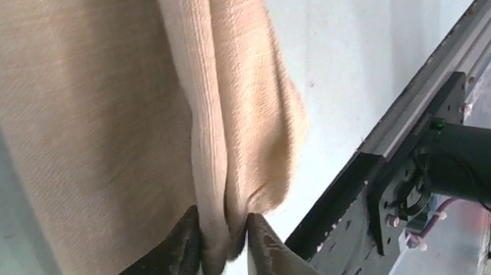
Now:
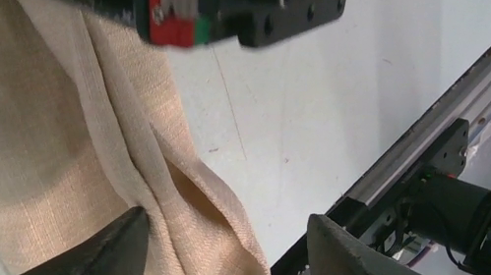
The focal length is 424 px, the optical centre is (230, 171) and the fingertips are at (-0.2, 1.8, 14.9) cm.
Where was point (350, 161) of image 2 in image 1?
[369, 101]
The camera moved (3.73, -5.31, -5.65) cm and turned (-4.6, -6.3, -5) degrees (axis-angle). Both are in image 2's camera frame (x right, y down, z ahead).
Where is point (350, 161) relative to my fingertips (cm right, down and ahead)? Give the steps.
Match in image 1: (369, 101)
Lens distortion: small
Corrected for the turn = (369, 101) rotated by (4.6, 6.3, 5) degrees = (433, 77)
Shift in y = 77 - 161 = -84 px
Pixels from centre = 77 - 171 = -94 px
Depth = (focal length · move down - pixels from centre · move ahead) / shift = (424 · (-5.31) - (-94) · (-5.65)) / (-84) = (-2251.44 - 531.1) / (-84) = -2782.54 / (-84) = 33.1 cm
Right of the camera = (x - centre x) · depth / focal length = (350 - 230) · 33.1 / 424 = 9.4 cm
Down from the camera = (y - centre y) · depth / focal length = (161 - 171) · 33.1 / 424 = -0.8 cm
Offset = (right, down, depth) - fingertips = (9.4, -0.8, 33.1) - (-0.2, 1.8, 14.9) = (9.6, -2.6, 18.2) cm
Between the fingers? no
